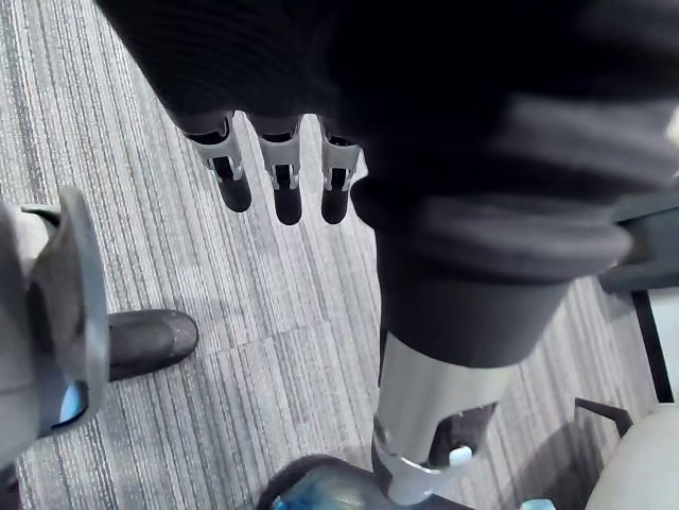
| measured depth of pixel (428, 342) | 6.9cm |
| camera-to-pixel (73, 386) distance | 12.2cm |
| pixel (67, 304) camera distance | 11.5cm |
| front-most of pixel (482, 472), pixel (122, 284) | pixel (122, 284) |
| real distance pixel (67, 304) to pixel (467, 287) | 13.5cm |
